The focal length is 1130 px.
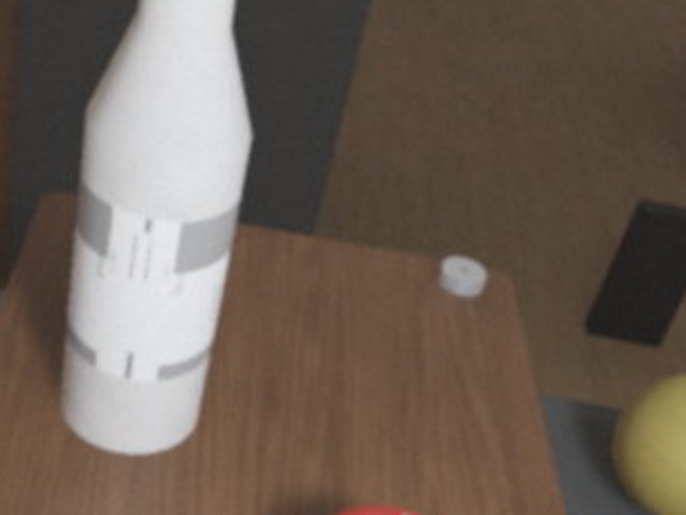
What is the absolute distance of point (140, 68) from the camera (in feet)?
1.264

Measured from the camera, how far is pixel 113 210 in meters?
0.404

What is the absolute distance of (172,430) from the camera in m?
0.466

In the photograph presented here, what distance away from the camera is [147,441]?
18.18 inches

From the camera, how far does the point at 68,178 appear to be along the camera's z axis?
1.691 meters
